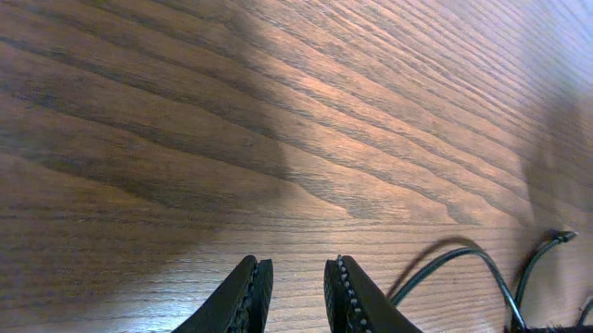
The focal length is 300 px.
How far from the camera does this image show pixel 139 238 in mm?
100

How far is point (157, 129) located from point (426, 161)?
145 mm

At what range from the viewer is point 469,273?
7.89 inches

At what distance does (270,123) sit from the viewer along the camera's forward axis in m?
0.125

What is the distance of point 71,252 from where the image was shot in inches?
3.55

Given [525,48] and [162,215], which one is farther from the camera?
[525,48]

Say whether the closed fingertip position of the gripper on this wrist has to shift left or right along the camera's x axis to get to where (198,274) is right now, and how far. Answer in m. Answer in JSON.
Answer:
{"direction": "left", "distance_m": 0.036}

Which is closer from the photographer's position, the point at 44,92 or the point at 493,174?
the point at 44,92

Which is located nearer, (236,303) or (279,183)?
(236,303)

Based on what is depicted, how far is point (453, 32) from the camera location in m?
0.193

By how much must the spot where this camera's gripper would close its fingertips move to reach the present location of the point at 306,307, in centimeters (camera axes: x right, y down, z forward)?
(0.4, 2.9, 3.9)

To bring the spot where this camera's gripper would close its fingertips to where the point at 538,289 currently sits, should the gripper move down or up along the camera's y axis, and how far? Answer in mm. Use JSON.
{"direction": "down", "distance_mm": 72}

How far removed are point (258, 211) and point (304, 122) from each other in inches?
1.73

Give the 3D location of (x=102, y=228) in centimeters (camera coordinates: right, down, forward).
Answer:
(-6.2, 1.9, 9.4)

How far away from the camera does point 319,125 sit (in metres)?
0.138

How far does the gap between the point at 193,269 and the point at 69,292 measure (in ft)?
0.119

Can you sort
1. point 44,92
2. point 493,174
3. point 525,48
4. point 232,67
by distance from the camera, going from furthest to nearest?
point 525,48 > point 493,174 > point 232,67 > point 44,92

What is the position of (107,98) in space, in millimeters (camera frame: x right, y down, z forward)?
(-61, -22, 95)

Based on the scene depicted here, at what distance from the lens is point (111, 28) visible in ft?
0.315

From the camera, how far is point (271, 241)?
12.5 cm

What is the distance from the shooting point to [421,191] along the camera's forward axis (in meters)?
0.175

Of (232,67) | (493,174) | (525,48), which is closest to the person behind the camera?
(232,67)

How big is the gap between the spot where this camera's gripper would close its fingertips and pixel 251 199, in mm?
37

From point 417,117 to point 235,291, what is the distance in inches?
5.70

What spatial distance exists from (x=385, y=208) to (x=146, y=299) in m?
0.116

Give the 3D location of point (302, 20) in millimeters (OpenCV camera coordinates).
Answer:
(2, -65, 134)

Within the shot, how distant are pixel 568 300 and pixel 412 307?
232 millimetres
